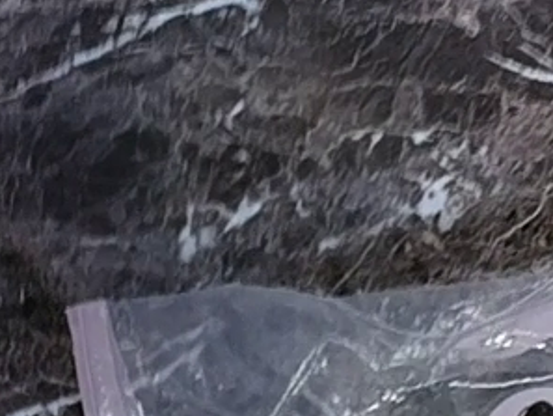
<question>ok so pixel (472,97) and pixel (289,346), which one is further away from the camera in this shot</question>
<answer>Pixel (472,97)</answer>
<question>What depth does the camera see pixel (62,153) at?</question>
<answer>30.6cm</answer>
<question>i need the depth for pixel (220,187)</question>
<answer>30.0cm</answer>
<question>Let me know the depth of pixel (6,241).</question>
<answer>28.6cm</answer>
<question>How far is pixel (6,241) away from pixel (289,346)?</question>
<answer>14.0cm</answer>
